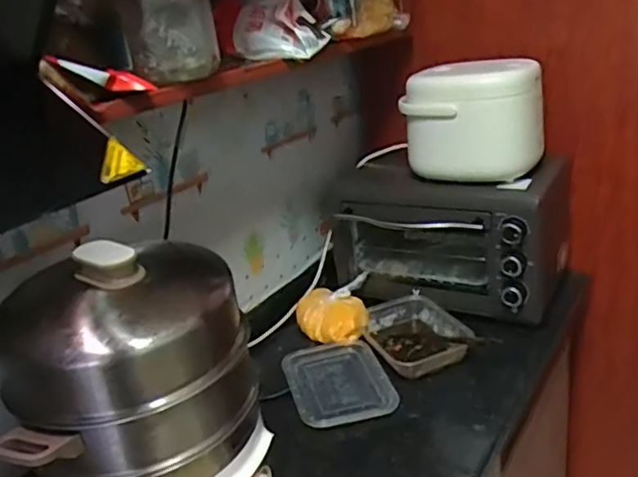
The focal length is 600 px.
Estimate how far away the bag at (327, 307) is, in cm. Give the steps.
Edge pixels: (295, 312), (368, 312)
Real size: about 14.3 cm
Size in the image = 368 - 295 = 73 px
Depth = focal length * real size / size in the image = 600 * 14.3 / 73 = 117.5 cm
